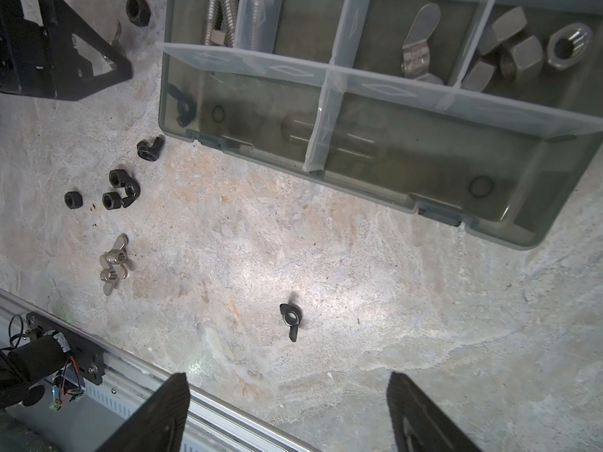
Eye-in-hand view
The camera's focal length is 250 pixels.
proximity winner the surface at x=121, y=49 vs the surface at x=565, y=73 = the surface at x=565, y=73
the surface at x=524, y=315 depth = 20.7cm
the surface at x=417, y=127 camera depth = 20.8cm
